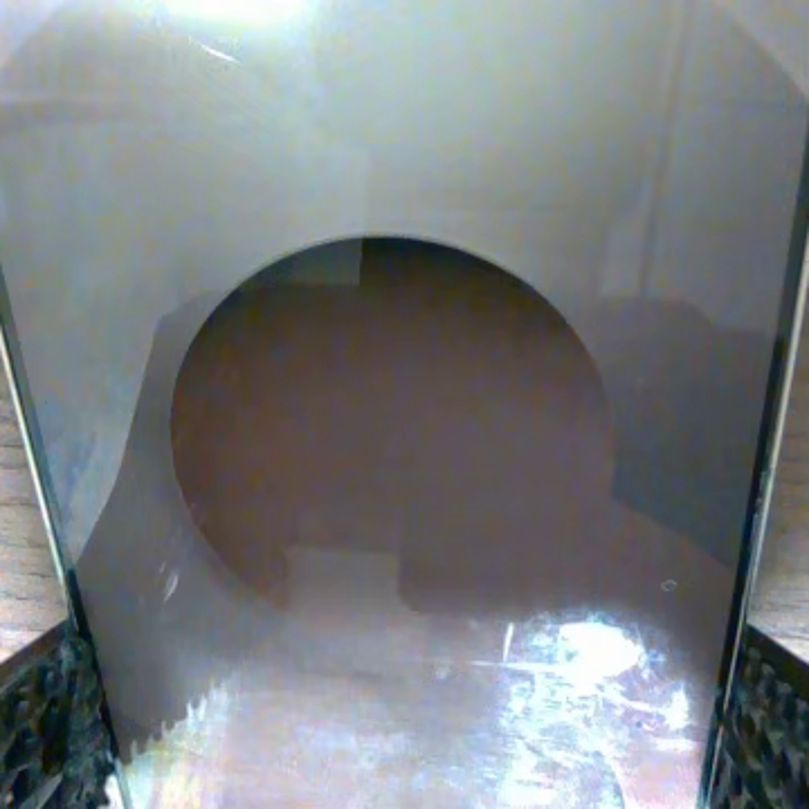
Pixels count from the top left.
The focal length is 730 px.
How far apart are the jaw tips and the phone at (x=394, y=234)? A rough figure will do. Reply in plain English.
6 cm from the fingertips.
